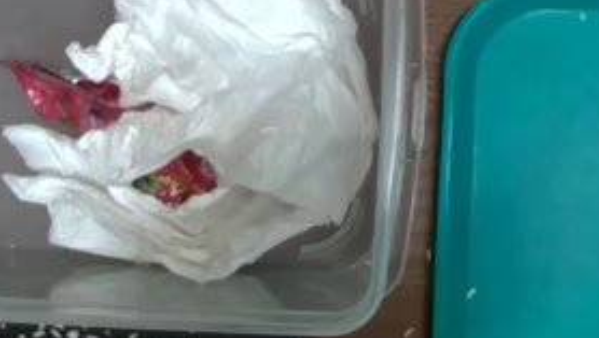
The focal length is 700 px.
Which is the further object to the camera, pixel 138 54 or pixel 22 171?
pixel 22 171

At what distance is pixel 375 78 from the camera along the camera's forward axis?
1.084 ft

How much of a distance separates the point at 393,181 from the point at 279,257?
0.111 meters

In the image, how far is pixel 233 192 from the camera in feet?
0.995

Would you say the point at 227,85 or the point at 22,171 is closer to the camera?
the point at 227,85

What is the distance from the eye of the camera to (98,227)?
0.326 m

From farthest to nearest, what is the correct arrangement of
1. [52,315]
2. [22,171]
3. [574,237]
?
[22,171]
[574,237]
[52,315]

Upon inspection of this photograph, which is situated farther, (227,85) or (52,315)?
(227,85)

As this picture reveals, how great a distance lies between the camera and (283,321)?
0.843ft

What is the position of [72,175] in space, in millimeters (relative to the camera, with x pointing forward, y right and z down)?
(314, -95, 3)

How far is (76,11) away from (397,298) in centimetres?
21.9

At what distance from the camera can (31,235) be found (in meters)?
0.378

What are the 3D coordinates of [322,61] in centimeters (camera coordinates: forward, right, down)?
(32.5, 1.1, -5.0)

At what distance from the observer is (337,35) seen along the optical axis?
1.058 ft

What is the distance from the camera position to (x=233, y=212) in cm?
30.3

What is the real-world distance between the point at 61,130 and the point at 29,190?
0.042 meters

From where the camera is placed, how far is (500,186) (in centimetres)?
33.1

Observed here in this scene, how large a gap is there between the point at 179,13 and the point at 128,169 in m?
0.082

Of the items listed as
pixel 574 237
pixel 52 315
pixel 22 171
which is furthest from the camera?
pixel 22 171

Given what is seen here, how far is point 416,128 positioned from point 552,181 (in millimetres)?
71

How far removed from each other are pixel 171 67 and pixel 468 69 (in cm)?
13.9

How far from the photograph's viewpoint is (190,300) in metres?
0.295

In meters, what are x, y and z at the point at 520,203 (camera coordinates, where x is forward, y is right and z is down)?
(0.329, 0.107, 0.017)
